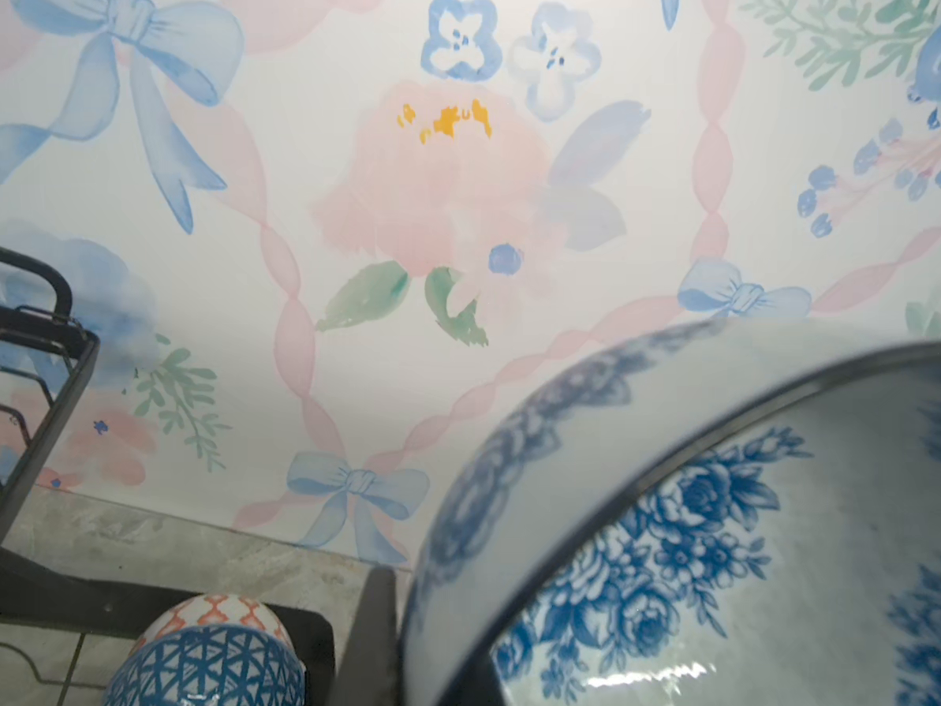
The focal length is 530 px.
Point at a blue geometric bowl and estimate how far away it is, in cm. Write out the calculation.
Position in the image: (206, 691)
Edges: (109, 688), (304, 688)
Size in the image = 304 - 109 = 195 px
Real size ≈ 11.3 cm
Depth = focal length × real size / size in the image = 530 × 11.3 / 195 = 30.7 cm
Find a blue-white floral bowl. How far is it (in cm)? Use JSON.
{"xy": [768, 540], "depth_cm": 11.8}
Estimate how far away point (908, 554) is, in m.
0.104
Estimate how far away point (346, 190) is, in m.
0.419
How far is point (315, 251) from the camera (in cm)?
43.4
